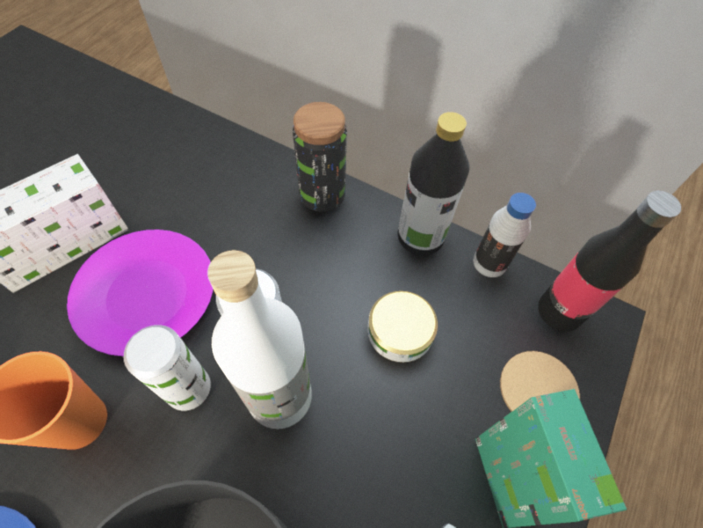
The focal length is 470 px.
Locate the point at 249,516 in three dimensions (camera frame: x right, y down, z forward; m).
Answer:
(-0.107, 0.264, 0.494)

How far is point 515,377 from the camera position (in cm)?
57.7

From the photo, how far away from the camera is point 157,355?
1.460 ft

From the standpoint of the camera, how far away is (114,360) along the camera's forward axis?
57.9 cm

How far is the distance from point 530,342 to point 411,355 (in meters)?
0.163

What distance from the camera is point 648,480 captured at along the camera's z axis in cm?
127.1

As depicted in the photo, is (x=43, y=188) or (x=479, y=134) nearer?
(x=43, y=188)

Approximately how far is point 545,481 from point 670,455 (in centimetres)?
122.3

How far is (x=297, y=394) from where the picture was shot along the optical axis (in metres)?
0.468

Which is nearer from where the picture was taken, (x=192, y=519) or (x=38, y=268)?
(x=192, y=519)

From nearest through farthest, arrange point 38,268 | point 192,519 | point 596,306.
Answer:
point 192,519, point 596,306, point 38,268

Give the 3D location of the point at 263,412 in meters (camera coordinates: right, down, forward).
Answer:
(-0.089, 0.149, 0.475)

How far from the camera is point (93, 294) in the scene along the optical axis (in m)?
0.612

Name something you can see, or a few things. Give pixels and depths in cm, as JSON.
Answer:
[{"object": "plate", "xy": [139, 289], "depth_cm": 62.4}, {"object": "can", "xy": [402, 326], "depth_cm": 57.4}, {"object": "bottle", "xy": [605, 264], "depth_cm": 49.1}, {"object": "box", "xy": [547, 464], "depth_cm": 37.6}]

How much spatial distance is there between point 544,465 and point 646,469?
1.180 meters

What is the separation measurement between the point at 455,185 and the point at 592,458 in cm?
30.6

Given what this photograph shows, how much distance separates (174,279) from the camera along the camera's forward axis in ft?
2.077

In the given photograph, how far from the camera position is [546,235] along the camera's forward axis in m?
1.028
